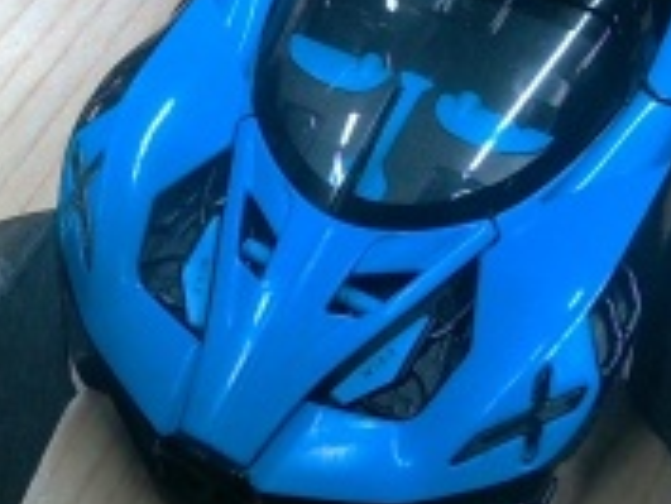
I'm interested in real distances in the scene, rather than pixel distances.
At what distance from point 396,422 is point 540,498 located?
0.063ft

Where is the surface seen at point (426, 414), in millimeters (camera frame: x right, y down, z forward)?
(8, 15, 78)

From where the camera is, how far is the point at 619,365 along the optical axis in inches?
3.21

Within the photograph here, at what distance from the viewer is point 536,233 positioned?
0.080 meters

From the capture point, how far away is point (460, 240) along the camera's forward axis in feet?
0.263

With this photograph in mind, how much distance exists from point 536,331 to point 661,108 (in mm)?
27

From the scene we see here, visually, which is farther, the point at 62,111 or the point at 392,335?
the point at 62,111

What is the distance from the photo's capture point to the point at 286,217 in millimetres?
82

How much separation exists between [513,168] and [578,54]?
14 millimetres

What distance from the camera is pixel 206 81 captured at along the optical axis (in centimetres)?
8.7

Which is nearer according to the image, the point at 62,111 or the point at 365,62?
the point at 365,62

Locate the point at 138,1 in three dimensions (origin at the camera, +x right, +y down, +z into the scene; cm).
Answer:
(-3.3, -4.2, 13.5)

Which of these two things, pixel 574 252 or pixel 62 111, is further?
pixel 62 111

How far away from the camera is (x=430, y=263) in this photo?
0.262 ft

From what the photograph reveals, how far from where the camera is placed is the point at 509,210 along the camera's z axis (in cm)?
8.1

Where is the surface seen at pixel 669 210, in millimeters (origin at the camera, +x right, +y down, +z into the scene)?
(33, -4, 85)

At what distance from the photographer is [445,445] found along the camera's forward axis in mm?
78

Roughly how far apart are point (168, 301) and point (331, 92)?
2.7 centimetres

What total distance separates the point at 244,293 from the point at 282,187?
11mm

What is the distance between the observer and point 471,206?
0.265ft
